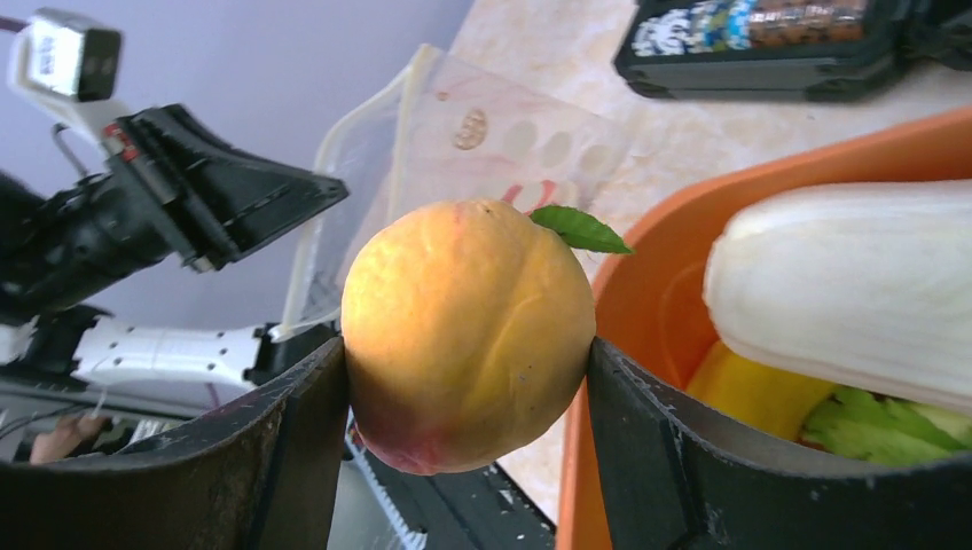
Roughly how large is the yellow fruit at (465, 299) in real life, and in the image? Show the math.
Physical span ≈ 7.0 cm
Endpoints: (452, 201), (487, 463)
Apparent span = √((487 - 452)² + (463 - 201)²) = 264 px
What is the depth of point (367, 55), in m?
0.783
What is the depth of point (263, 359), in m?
0.515
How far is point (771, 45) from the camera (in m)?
0.332
